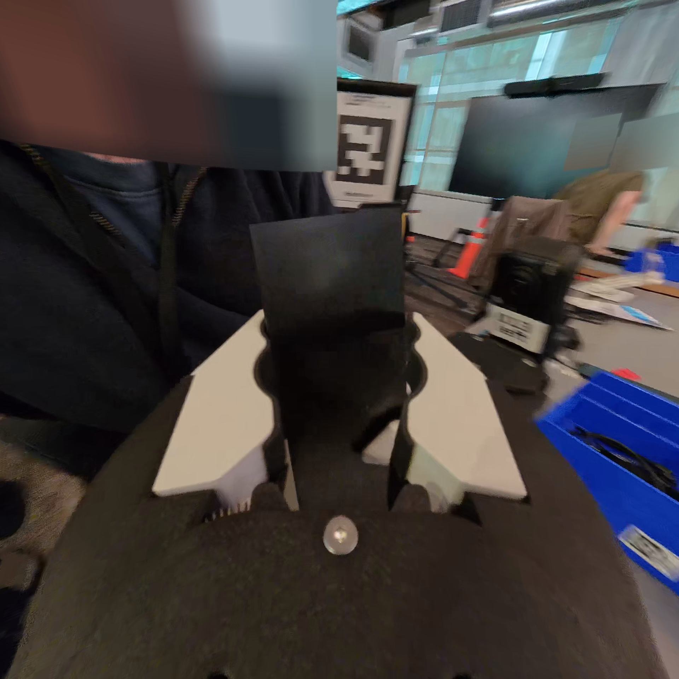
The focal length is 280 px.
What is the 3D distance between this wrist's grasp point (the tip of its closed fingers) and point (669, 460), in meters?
0.56

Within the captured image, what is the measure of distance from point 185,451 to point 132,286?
8.64 inches

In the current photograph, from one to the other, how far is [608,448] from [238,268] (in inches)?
23.43

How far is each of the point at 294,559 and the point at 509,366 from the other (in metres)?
0.20

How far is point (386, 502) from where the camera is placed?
6.29 inches

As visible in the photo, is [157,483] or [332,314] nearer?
[157,483]

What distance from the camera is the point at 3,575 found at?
29.69 inches

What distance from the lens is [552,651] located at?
0.126ft

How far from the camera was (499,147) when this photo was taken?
3173 mm

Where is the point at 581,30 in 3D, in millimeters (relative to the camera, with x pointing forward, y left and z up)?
(3477, -2954, 3766)

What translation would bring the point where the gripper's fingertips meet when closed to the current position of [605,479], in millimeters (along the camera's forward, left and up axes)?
(152, -284, -165)

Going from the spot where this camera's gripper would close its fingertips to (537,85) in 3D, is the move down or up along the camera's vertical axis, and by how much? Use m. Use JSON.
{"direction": "up", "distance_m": 2.431}

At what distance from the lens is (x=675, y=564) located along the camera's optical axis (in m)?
0.28

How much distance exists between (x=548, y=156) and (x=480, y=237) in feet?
3.10

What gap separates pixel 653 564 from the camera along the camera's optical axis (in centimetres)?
29.6

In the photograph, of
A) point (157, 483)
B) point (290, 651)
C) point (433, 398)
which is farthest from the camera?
point (433, 398)

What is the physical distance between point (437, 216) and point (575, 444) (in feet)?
17.20

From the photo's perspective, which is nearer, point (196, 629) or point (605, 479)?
point (196, 629)

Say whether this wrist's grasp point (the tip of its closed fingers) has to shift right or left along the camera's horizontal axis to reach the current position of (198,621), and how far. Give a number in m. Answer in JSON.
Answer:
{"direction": "left", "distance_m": 0.020}

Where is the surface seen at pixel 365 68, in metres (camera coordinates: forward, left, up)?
(4.745, -0.427, 4.509)

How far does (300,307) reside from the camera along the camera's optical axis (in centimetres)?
11.0

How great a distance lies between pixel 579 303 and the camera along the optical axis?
3.511ft

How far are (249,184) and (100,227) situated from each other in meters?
0.14

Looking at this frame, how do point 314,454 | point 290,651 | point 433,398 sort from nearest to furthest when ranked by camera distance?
point 290,651 → point 433,398 → point 314,454

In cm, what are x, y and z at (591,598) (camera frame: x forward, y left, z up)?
(4.6, -4.1, -4.2)

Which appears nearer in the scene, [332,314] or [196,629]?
[196,629]

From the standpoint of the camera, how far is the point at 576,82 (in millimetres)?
2550
